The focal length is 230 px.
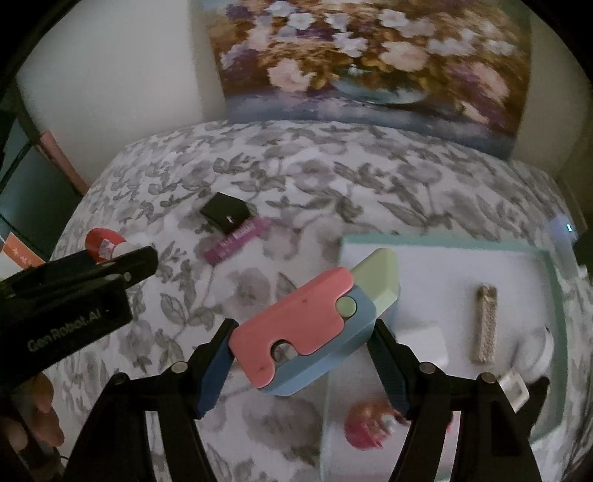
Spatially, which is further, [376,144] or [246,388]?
[376,144]

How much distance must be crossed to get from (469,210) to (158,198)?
0.49 metres

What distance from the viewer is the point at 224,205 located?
0.848 ft

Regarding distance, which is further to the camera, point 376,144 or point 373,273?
point 376,144

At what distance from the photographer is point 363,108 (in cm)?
32.5

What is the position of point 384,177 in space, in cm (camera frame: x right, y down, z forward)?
(11.4, -11.3, 27.8)

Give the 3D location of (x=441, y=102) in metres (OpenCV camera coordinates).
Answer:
(0.238, -0.267, 0.257)

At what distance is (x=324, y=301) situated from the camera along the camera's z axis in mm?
105

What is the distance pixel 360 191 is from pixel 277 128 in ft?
0.74

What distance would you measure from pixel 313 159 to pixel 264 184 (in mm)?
82

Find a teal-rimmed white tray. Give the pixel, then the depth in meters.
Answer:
(445, 241), 0.198 meters

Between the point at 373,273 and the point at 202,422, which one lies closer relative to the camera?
the point at 373,273

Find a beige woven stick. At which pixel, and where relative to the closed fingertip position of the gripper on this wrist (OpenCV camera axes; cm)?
(486, 323), offset (17.6, 2.2, 2.9)

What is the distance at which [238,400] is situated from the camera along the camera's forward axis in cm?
18.0

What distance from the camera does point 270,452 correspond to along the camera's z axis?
0.15 metres

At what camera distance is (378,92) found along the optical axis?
0.29m

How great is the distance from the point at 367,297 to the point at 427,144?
344 mm

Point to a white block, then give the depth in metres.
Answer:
[426,345], 0.153 metres

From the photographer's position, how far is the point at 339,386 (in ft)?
0.57

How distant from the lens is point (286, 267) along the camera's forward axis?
238 mm
